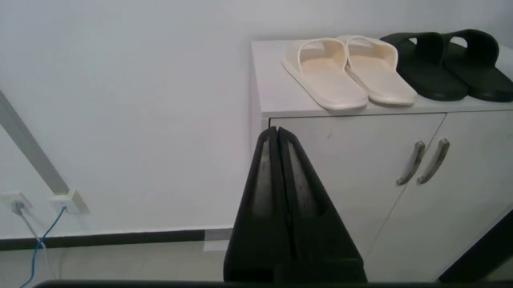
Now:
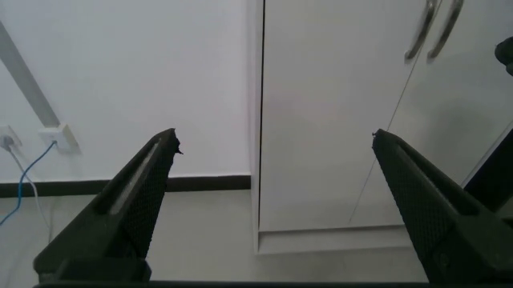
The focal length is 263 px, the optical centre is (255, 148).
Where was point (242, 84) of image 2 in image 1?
[244, 157]
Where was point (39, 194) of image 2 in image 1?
[48, 249]
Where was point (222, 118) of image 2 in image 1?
[225, 183]
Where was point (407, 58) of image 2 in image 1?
[399, 184]
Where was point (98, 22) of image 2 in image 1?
[107, 111]
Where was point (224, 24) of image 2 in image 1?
[228, 111]
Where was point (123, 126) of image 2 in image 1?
[130, 191]
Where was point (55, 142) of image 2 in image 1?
[65, 208]
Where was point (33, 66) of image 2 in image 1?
[44, 147]
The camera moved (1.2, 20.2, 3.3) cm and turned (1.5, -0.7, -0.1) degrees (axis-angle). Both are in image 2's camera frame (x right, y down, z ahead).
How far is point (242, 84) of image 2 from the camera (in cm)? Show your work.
In image 1: (244, 157)
Lens distortion: small
Corrected for the turn = (244, 157) rotated by (-1.5, 0.7, 0.1) degrees = (247, 164)
Disparity in y = 164 - 84 = 80 px
Pixels from centre = 164 - 148 = 16 px
Depth = (focal length * move down - pixels from centre * move ahead) / disparity = (263 * 20.2 - 16 * 3.3) / 80 = (5312.6 - 52.8) / 80 = 5259.8 / 80 = 65.7 cm
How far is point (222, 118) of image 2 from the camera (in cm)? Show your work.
In image 1: (225, 183)
Lens distortion: small
Corrected for the turn = (225, 183) rotated by (-1.5, 0.7, 0.1) degrees = (228, 190)
Disparity in y = 190 - 118 = 72 px
Pixels from centre = 190 - 148 = 42 px
Depth = (focal length * move down - pixels from centre * move ahead) / disparity = (263 * 20.2 - 42 * 3.3) / 72 = (5312.6 - 138.6) / 72 = 5174 / 72 = 71.9 cm
